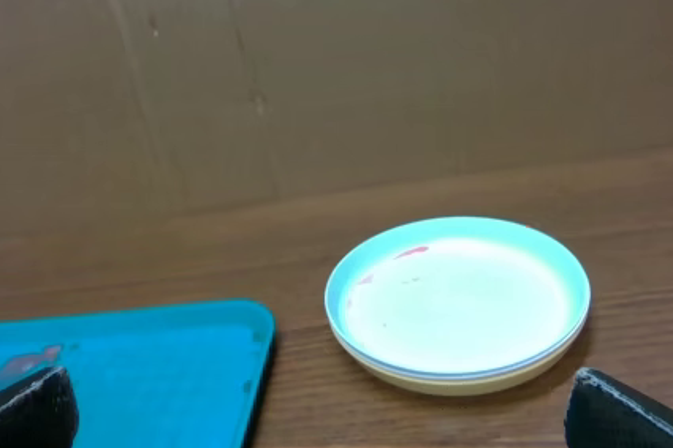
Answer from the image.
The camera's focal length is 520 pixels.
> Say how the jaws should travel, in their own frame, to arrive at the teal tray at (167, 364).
Shift 12.0 centimetres left, 20.8 centimetres down and 24.1 centimetres forward.
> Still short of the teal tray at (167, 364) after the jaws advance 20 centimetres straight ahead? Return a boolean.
True
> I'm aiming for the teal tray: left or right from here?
Going by the photo, left.
